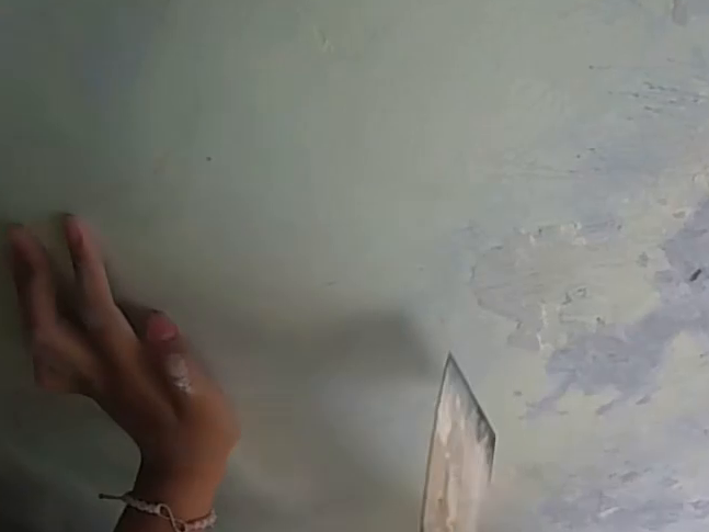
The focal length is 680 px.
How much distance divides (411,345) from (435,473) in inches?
3.55

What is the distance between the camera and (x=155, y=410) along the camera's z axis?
1.143ft

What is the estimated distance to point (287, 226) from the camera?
0.274m

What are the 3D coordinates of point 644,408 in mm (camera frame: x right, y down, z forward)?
(137, 69, 298)

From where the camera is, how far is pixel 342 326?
12.27 inches

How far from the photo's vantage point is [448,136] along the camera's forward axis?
0.224m

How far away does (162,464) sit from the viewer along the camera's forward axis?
14.45 inches

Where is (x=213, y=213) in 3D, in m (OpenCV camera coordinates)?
(-0.060, -0.022, 0.279)

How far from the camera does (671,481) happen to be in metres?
0.341

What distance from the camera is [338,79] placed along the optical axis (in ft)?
0.716

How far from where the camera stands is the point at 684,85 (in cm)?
18.5

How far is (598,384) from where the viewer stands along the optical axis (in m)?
0.293

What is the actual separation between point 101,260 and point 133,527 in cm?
15.8

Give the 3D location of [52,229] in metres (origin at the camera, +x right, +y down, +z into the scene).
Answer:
(-0.153, -0.018, 0.316)
